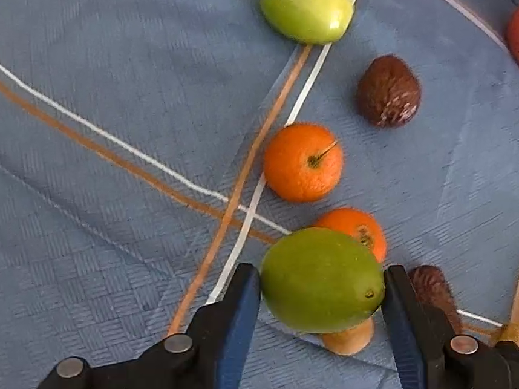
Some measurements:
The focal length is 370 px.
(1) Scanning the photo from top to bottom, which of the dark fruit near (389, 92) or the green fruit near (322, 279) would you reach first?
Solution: The dark fruit
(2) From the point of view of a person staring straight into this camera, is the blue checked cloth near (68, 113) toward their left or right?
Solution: Right
